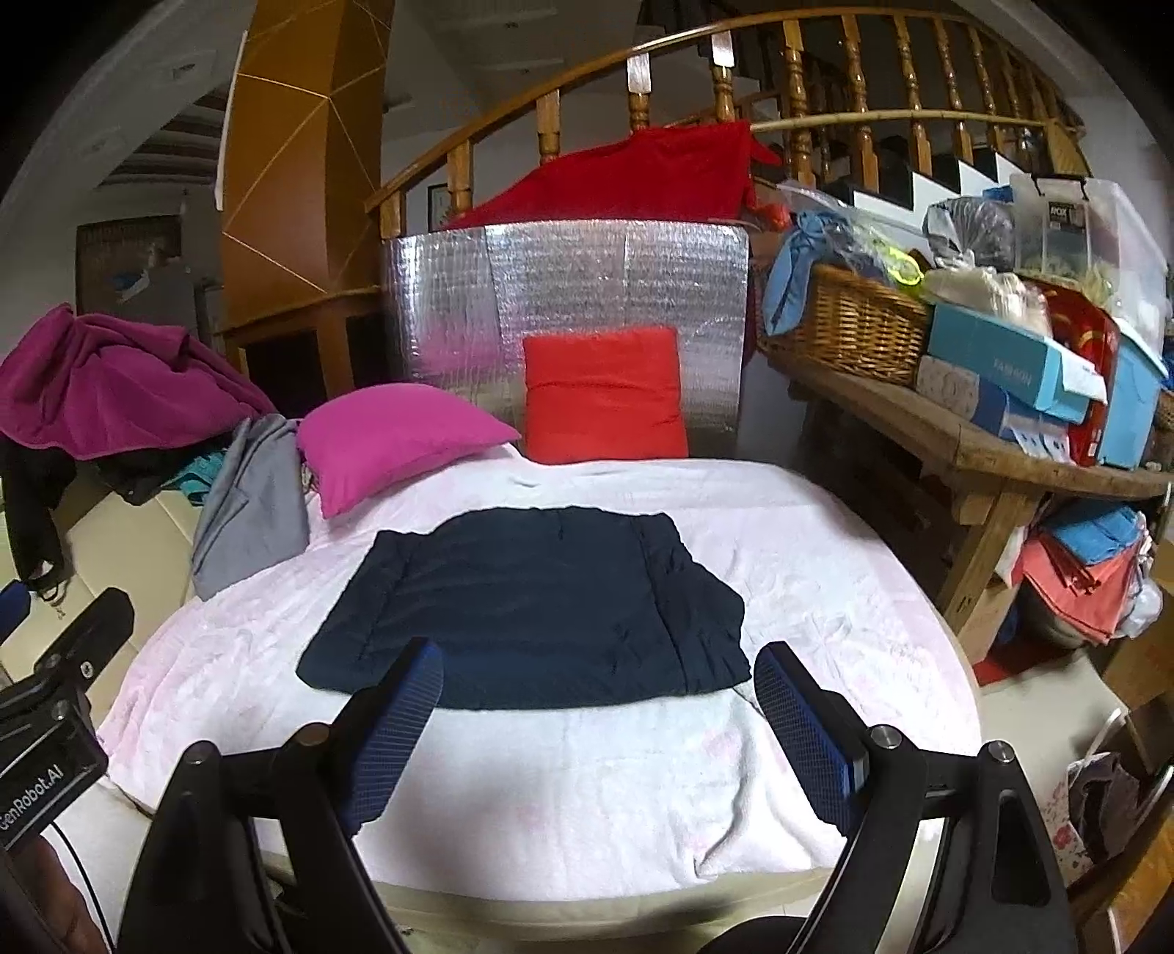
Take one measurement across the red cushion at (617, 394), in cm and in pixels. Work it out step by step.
Actual span ≈ 40.8 cm
Endpoints: (526, 399), (680, 391)
Span in the image = √((680 - 526)² + (399 - 391)²) = 154 px
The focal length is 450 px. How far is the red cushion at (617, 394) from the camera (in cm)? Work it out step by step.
Distance = focal length · actual span / span in the image = 450 · 40.8 / 154 = 119.2 cm
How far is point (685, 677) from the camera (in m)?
0.423
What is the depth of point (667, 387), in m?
1.157
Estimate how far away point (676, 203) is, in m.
1.005
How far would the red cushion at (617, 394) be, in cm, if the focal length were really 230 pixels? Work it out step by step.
Distance = focal length · actual span / span in the image = 230 · 40.8 / 154 = 60.9 cm
